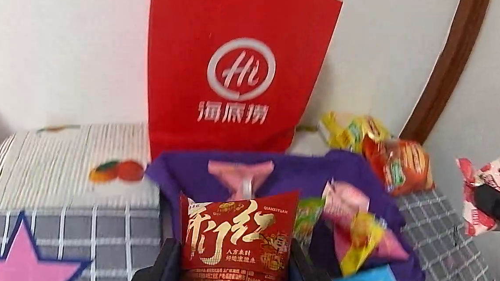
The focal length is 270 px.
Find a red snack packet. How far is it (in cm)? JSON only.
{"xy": [236, 243], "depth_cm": 10.1}
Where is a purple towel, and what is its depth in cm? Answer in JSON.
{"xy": [177, 171], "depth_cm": 35.6}
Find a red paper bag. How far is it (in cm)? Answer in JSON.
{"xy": [239, 44], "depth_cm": 28.4}
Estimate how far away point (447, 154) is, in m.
0.567
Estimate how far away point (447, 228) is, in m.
0.405
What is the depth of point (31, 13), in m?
0.263
